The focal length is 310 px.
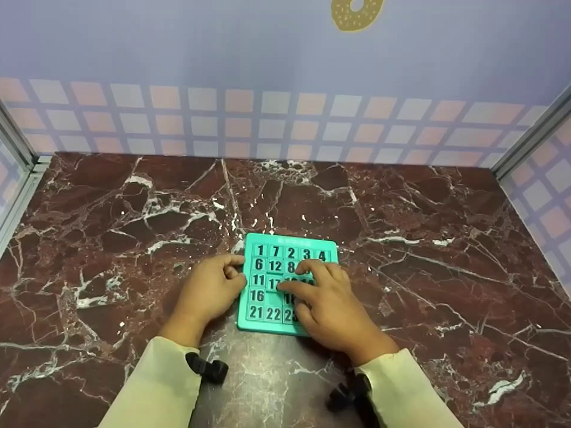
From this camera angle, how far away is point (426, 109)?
73.4 cm

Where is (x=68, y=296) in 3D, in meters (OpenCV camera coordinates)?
(-0.381, 0.144, 0.508)

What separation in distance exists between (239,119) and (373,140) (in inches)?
13.07

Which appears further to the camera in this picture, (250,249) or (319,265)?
(250,249)

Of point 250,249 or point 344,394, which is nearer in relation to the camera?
point 344,394

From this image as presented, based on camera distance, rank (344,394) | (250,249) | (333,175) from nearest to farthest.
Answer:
(344,394), (250,249), (333,175)

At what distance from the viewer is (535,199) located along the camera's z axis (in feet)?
2.701

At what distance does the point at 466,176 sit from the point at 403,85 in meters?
0.329

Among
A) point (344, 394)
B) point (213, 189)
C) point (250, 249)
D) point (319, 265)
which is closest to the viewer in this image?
point (344, 394)

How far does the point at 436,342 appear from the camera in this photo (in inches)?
22.70

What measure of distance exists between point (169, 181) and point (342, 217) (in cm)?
40.3

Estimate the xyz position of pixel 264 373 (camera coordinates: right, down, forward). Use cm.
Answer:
(-3.4, 25.6, 49.5)

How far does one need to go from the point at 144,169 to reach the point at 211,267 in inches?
13.94

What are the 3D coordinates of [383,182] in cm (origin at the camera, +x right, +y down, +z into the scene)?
(24.0, -7.7, 80.1)

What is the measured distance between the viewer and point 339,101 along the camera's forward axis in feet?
2.289

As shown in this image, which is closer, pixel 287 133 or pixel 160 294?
pixel 160 294

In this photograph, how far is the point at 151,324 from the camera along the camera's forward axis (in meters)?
0.508

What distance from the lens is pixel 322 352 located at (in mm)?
534

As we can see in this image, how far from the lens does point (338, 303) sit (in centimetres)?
50.0

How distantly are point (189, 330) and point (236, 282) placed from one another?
0.363 ft

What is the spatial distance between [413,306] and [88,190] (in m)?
0.710

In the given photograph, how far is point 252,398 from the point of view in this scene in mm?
472

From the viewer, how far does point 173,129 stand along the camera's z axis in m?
0.703
